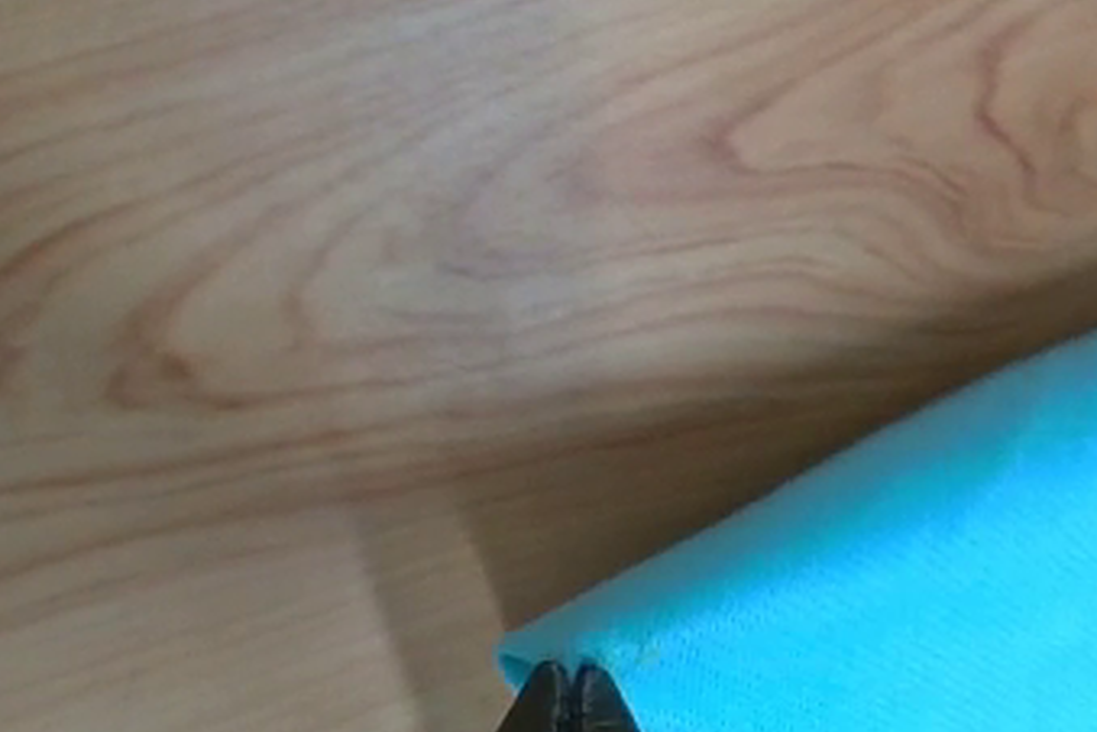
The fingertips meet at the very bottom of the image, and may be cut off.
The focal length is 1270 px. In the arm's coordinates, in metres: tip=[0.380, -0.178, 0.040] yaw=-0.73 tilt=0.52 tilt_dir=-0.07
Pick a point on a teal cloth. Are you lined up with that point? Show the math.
Teal cloth: pixel (1075, 626)
Spot straight below the gripper: (476, 573)
Gap right in the image ~ 0.098 m
Gap up in the image ~ -0.026 m
Image right, in the arm's axes = (cos(yaw), sin(yaw)) = (cos(-0.73), sin(-0.73)) = (0.745, -0.667)
Image up, in the arm's axes = (-sin(yaw), cos(yaw)) = (0.667, 0.745)
Move = gap right * image right + gap up * image up = 0.098 * (0.745, -0.667) + (-0.026) * (0.667, 0.745) = (0.056, -0.085) m
New position = tip + move = (0.380, -0.178) + (0.056, -0.085) = (0.436, -0.263) m
Distance to move = sqrt(0.056**2 + (-0.085)**2) = 0.102 m
Lined up (within 0.02 m)? 0.102 >= 0.02, so no
